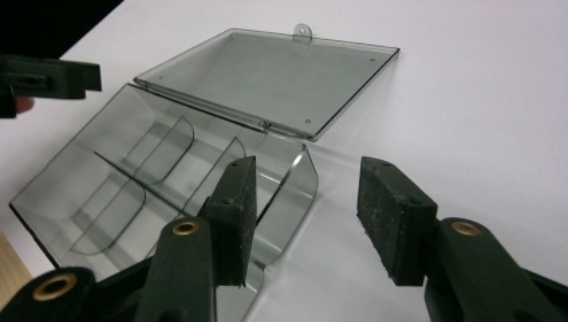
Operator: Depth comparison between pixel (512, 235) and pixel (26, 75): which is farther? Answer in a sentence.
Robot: Between pixel (512, 235) and pixel (26, 75), the object deeper in the scene is pixel (26, 75).
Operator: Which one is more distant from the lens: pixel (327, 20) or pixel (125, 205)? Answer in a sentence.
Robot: Measured from the camera, the farther of pixel (327, 20) and pixel (125, 205) is pixel (327, 20).
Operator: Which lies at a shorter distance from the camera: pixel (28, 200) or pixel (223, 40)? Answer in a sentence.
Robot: Of pixel (223, 40) and pixel (28, 200), the one nearer the lens is pixel (28, 200).
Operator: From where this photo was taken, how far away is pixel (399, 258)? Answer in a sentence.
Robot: In this image, the depth of pixel (399, 258) is roughly 7 cm.
